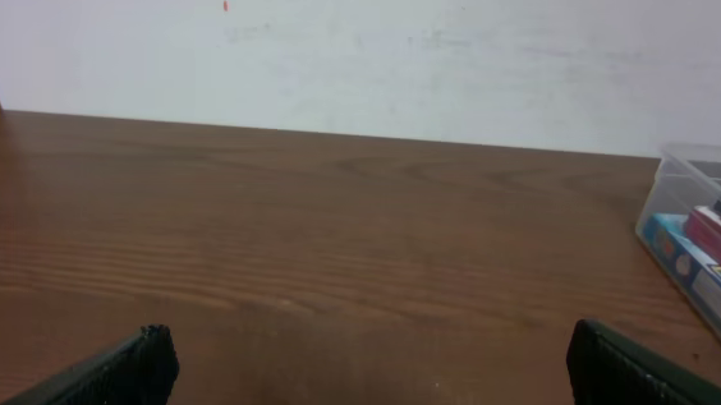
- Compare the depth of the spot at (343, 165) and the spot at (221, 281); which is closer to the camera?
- The spot at (221, 281).
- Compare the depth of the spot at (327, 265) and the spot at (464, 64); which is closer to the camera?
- The spot at (327, 265).
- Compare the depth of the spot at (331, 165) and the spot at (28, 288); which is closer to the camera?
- The spot at (28, 288).
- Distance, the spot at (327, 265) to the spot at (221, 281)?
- 3.6in.
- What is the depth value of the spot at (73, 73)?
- 23.6in.
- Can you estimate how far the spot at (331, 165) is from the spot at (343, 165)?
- 0.6in.
